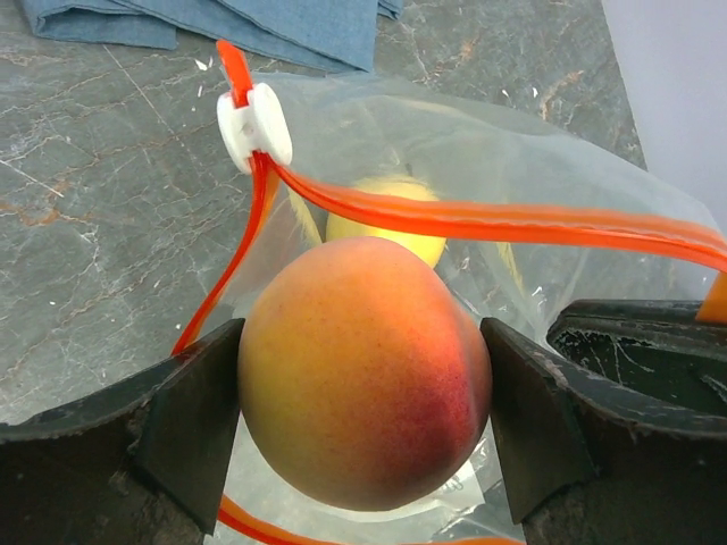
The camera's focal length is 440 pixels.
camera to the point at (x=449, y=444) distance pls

0.102 meters

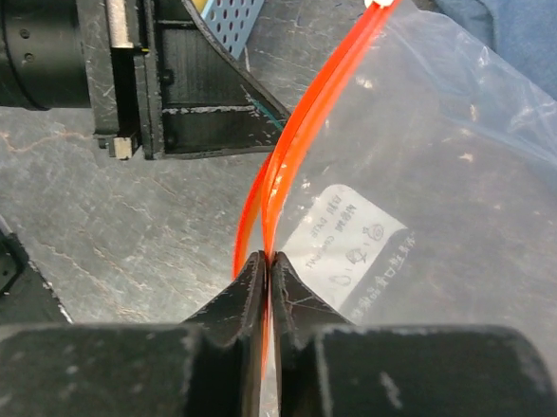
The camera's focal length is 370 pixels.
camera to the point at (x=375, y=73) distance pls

0.333 meters

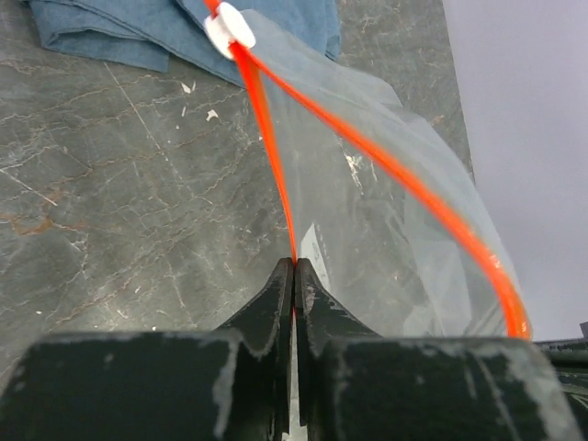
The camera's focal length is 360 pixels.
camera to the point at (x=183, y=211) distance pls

0.244 meters

